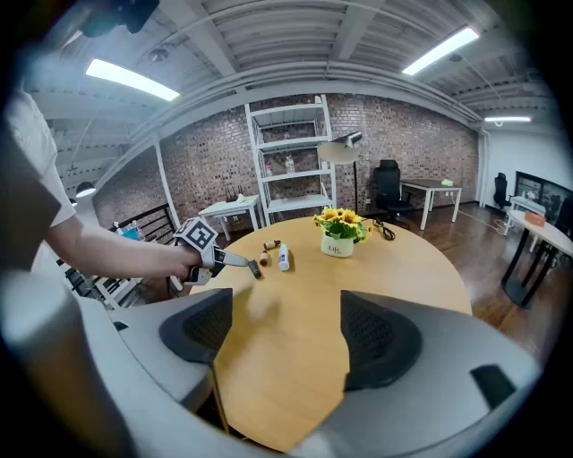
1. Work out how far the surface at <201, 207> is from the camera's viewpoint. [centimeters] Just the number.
256.8
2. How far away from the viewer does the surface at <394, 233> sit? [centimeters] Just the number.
55.4
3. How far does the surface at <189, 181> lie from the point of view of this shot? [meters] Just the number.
2.369
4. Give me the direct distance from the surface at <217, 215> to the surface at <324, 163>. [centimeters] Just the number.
165.0
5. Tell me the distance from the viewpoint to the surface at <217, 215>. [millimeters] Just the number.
1801
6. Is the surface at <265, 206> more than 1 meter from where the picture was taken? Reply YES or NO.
YES
